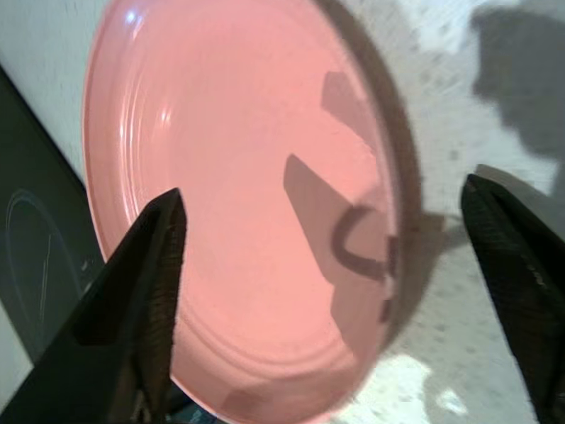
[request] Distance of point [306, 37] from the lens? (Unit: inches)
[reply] 6.6
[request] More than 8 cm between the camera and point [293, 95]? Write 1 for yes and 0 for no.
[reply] 1
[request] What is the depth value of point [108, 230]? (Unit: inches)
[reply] 11.5
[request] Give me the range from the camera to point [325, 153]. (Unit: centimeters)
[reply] 17.5
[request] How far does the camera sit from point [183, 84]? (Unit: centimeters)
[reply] 22.5
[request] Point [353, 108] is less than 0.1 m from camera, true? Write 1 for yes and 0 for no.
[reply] 0
